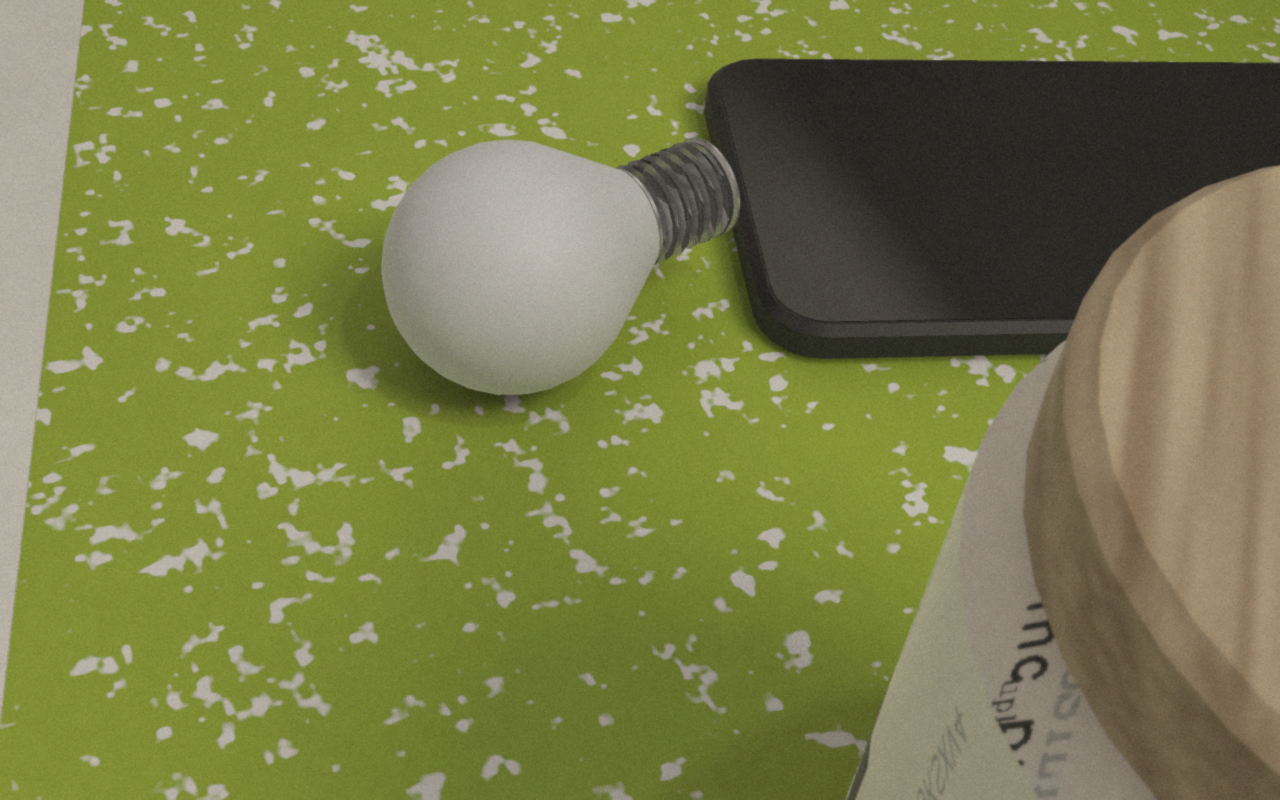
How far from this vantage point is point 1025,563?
0.13 m

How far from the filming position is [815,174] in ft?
0.98

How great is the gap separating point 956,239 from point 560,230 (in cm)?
8.3

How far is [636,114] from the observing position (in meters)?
0.32

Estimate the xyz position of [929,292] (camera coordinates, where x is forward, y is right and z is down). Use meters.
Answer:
(0.282, 0.048, -0.018)

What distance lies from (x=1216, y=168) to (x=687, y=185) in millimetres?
110

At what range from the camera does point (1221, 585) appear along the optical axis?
11.2 centimetres

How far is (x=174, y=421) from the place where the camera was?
257 mm

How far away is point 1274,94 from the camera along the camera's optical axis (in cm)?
33.2

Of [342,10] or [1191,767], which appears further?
[342,10]

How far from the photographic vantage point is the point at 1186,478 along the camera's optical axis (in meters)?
0.12

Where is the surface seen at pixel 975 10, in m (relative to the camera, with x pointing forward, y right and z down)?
(0.356, 0.070, -0.082)

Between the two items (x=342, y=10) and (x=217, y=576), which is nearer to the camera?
(x=217, y=576)

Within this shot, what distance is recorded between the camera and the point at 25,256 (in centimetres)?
27.7

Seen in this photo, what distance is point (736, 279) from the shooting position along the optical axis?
11.48 inches

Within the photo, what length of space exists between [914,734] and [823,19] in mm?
229

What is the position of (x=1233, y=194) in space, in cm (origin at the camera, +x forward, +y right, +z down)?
(14.0, 4.9, -1.7)

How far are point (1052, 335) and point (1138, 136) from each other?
0.192 ft

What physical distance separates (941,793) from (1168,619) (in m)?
0.04

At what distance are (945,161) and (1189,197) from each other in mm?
167

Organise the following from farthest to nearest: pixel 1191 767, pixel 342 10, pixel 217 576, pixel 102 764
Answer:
1. pixel 342 10
2. pixel 217 576
3. pixel 102 764
4. pixel 1191 767

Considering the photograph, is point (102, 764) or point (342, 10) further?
point (342, 10)

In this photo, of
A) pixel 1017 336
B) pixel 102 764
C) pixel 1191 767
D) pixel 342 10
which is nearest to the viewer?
pixel 1191 767
